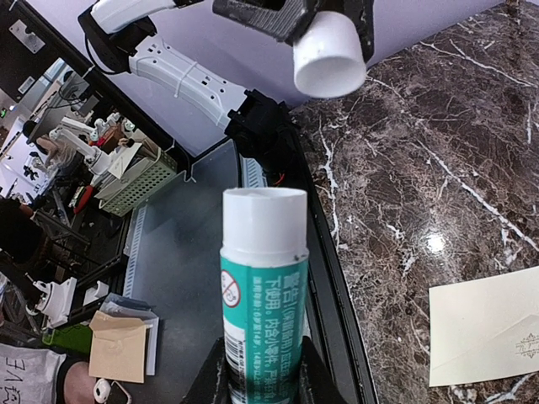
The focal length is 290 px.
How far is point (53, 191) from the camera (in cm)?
283.0
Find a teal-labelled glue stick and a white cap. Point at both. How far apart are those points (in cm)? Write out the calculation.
Teal-labelled glue stick: pixel (264, 252), depth ≈ 6.5 cm
White cap: pixel (264, 226), depth ≈ 6.4 cm
Gap in the image plane ≈ 0.6 cm
Depth gap = 6.5 − 6.4 = 0.1 cm
Total distance = √(gap in the image plane² + depth gap²) = √(0.6² + 0.1²) = 0.6 cm
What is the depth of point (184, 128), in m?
0.688
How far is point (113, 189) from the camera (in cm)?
73.3
